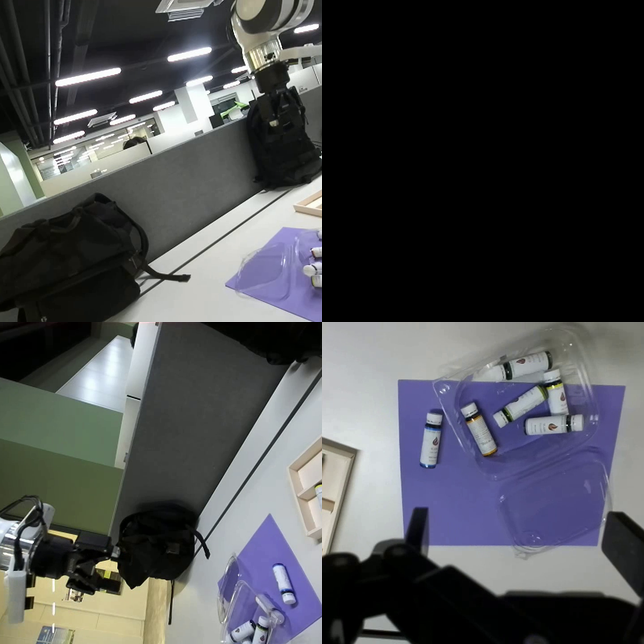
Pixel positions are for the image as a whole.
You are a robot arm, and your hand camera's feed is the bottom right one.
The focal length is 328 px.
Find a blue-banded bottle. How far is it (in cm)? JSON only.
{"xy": [430, 440], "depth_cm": 46.4}
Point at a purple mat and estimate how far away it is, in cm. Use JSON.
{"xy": [455, 514], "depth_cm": 52.6}
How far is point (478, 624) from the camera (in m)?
0.08
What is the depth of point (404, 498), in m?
0.52
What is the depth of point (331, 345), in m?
0.44
